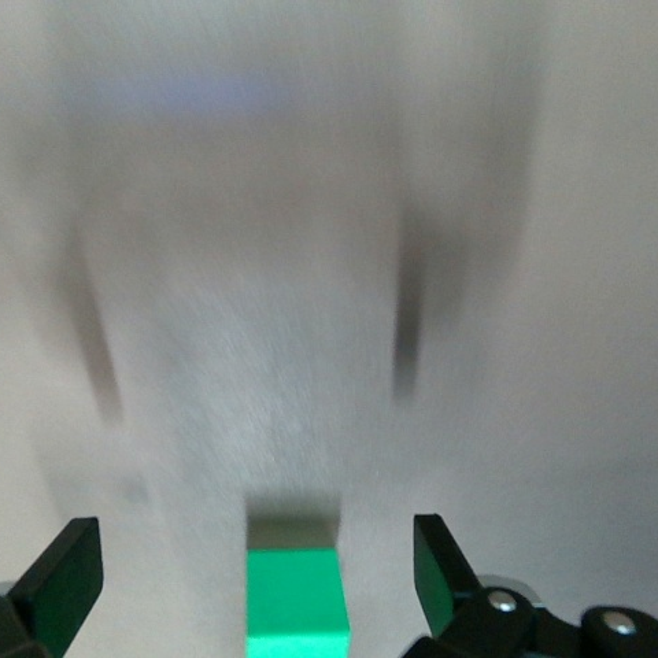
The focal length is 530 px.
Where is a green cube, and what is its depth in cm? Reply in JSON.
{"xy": [296, 610], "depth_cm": 18.7}
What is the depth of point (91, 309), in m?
0.158
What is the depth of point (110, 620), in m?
0.224
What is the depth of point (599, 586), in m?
0.231
